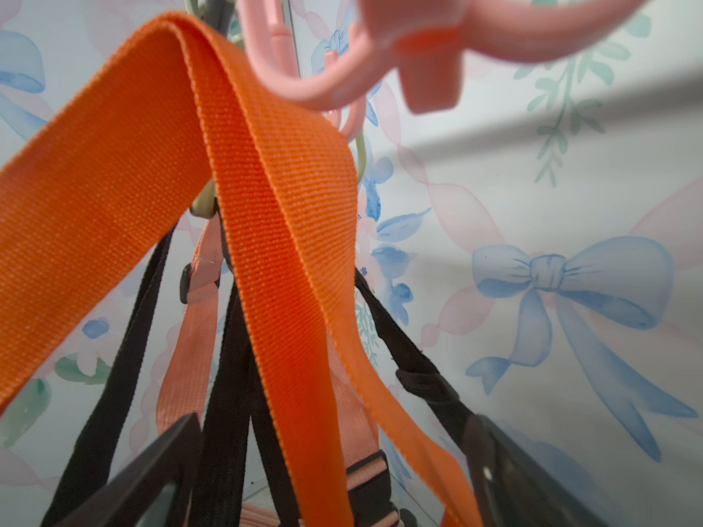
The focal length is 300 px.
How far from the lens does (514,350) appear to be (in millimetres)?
300

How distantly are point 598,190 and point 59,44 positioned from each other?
0.606 metres

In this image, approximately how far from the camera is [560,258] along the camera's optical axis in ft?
0.827

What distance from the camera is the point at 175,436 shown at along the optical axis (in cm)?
7.8

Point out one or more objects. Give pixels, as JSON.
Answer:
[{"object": "smooth pink hook", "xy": [429, 69]}]

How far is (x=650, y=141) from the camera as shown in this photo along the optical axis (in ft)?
0.654

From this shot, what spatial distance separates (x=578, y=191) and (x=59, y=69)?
0.591m

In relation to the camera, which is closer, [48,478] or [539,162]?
[539,162]

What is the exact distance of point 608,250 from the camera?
0.225 m

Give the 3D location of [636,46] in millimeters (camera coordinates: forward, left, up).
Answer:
(197, -181, 129)

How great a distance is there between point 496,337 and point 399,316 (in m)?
0.145

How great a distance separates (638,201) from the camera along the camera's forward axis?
0.208 m

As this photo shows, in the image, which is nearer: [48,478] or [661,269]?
[661,269]

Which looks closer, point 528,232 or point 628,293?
point 628,293

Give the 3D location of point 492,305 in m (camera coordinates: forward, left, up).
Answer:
(0.311, -0.144, -0.040)

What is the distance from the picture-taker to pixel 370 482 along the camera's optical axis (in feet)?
0.756

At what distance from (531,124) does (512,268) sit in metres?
0.117

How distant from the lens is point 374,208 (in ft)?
1.423
